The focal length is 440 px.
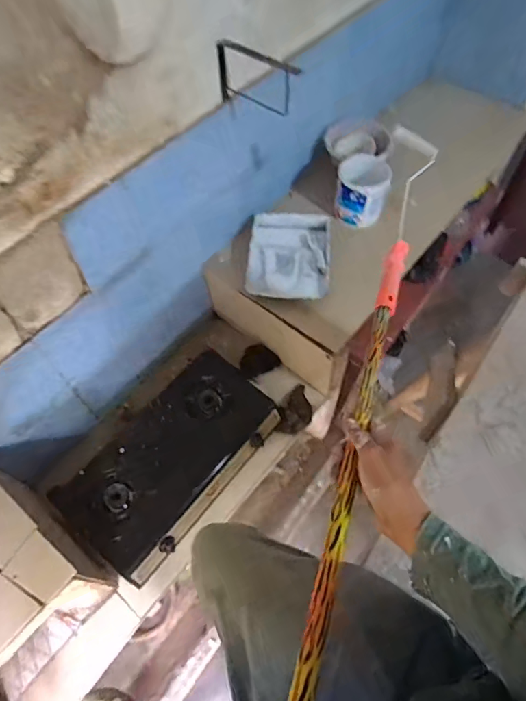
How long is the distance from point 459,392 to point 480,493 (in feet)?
0.525

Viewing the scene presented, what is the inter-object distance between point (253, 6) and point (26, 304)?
93.3cm

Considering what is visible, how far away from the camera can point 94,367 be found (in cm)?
144.4

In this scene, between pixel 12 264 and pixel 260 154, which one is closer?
pixel 12 264

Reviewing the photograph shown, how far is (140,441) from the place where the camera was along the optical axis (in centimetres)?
145.3

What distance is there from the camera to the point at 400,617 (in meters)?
0.469

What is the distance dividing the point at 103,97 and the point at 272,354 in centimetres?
105.2

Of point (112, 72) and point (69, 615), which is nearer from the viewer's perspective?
point (112, 72)

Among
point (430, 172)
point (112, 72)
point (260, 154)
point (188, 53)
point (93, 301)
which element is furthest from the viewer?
point (430, 172)

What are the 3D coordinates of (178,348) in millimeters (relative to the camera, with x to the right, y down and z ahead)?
(-328, -9, 1727)

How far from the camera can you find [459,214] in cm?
186.7

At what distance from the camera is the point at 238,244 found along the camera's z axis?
1.683m

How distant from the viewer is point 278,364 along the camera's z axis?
1.762 meters

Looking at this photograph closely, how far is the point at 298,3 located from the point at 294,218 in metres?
0.616

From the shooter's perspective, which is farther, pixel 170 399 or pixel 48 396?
pixel 170 399

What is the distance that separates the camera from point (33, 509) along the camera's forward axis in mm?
1316

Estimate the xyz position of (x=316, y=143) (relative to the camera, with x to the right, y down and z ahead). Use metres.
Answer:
(0.198, -0.772, 1.659)

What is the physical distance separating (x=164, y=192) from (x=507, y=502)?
110.9 centimetres

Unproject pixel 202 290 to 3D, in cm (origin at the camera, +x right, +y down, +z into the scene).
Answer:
(-23.1, -22.8, 169.2)

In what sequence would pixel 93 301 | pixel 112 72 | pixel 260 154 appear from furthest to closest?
pixel 260 154 → pixel 93 301 → pixel 112 72

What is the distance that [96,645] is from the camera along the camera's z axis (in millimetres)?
1361

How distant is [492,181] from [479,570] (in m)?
2.289

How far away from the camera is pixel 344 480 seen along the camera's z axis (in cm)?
48.9
